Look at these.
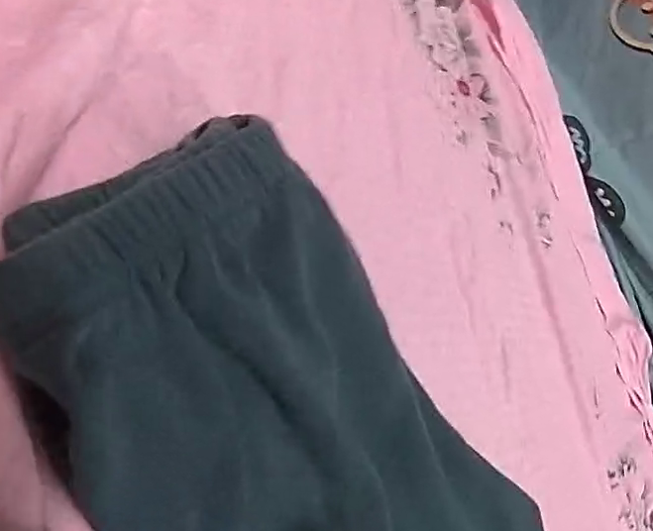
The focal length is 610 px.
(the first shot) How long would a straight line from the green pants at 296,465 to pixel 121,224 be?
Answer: 0.079 metres
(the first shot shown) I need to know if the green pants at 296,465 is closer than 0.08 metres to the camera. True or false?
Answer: False
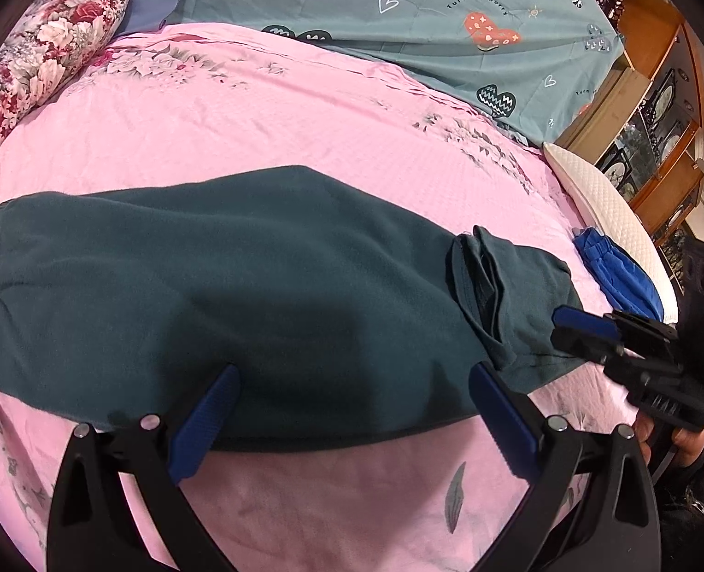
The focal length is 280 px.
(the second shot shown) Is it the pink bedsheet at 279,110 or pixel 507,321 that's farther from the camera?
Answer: The pink bedsheet at 279,110
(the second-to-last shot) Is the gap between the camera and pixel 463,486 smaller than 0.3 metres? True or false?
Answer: True
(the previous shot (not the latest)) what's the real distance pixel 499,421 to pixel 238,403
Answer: 0.230 metres
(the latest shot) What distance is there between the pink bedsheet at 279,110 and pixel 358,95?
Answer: 0.172 metres
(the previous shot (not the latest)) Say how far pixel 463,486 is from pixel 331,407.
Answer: 0.109 metres
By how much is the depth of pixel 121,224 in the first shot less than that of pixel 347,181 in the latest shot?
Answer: 0.105 metres
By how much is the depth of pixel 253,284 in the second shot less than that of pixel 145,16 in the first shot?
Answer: 0.053 metres
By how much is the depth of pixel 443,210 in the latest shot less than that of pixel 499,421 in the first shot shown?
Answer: 0.064 metres
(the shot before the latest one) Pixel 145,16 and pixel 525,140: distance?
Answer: 0.431 metres
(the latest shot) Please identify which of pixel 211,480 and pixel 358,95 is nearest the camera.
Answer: Pixel 211,480
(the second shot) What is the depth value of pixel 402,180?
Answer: 0.268 metres
